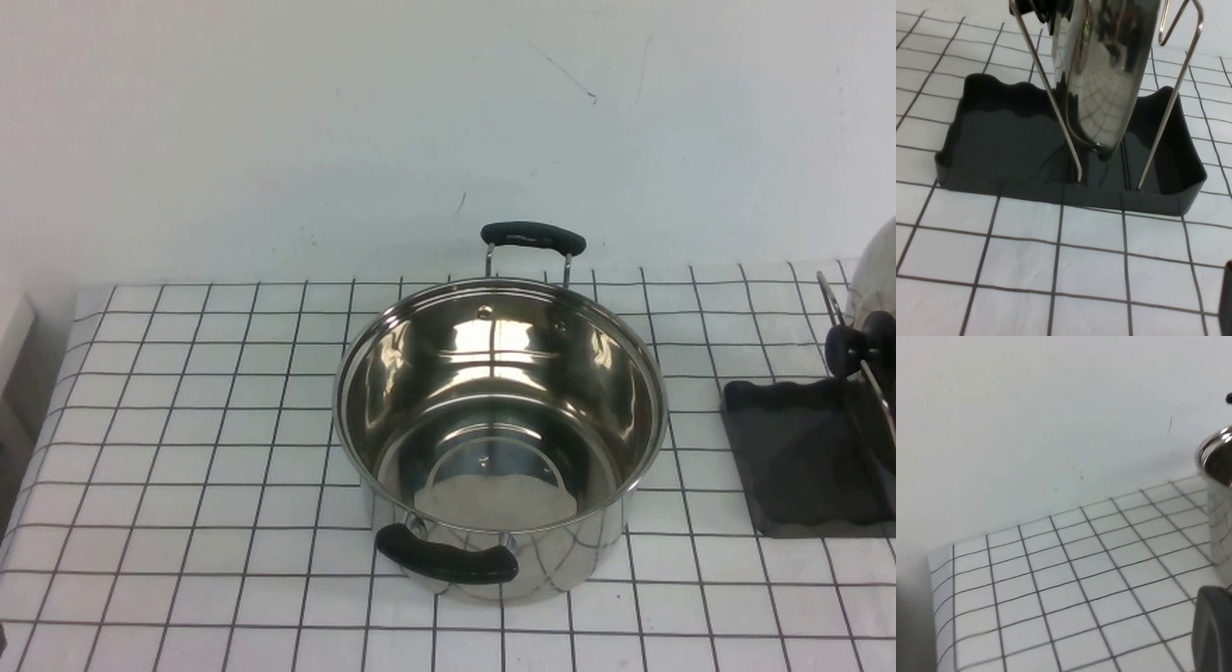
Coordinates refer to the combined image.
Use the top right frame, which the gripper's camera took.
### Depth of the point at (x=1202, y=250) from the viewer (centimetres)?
33.0 cm

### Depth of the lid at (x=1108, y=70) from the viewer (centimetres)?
24.6 cm

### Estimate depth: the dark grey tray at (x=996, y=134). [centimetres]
39.8 cm

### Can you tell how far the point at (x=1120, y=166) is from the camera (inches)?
15.4 in

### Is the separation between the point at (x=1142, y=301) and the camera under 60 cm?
yes

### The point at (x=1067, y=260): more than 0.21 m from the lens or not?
yes

